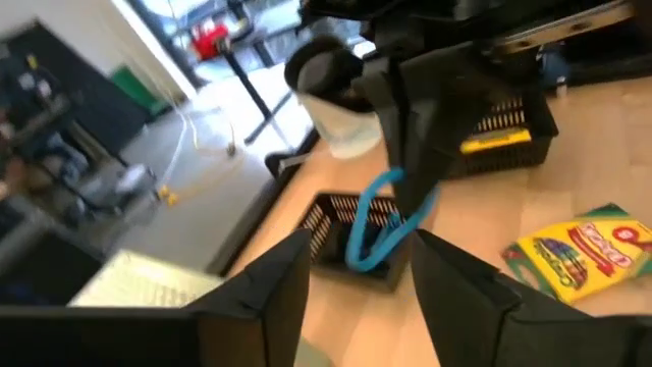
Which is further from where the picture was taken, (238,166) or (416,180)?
(238,166)

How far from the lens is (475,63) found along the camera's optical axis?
15.3 centimetres

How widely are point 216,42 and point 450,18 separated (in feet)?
9.112

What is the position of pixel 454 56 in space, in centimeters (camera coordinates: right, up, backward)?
(5.8, 5.9, -15.0)

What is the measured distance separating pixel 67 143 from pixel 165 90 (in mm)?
1497

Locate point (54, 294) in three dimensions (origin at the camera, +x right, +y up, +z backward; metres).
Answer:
(-1.847, -0.722, -2.195)

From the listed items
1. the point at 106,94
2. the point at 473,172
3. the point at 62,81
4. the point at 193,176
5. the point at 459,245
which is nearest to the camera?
the point at 459,245

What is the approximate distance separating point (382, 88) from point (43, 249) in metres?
2.820

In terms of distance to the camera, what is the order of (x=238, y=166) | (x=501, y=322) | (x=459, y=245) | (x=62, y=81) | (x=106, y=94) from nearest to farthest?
(x=501, y=322) → (x=459, y=245) → (x=238, y=166) → (x=62, y=81) → (x=106, y=94)

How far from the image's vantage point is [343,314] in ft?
1.235

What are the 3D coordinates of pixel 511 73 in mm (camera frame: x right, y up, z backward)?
(93, 58, -167)

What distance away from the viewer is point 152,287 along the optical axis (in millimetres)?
308

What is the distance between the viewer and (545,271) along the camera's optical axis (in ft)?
0.994

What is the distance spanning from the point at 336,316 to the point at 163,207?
112.45 inches

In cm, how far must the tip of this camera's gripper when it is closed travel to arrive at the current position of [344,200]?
33.7

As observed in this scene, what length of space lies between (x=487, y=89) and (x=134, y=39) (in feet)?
16.666

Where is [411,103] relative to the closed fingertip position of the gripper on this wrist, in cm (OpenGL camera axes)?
(3.4, 6.4, -6.7)

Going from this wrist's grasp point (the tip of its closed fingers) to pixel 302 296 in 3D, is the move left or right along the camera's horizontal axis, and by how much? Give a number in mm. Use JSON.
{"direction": "left", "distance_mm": 17}

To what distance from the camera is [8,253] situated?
205.5 centimetres

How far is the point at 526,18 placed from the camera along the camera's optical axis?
139 millimetres

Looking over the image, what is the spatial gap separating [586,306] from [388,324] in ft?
0.578

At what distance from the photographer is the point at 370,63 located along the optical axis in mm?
193

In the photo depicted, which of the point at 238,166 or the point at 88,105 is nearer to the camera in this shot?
the point at 238,166

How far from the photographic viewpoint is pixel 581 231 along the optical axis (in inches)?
12.33

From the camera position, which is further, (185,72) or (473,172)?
(185,72)

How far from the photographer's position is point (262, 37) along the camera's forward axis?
222.8 centimetres

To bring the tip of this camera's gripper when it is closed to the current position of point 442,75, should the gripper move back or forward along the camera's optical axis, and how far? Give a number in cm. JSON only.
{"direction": "forward", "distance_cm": 5.0}
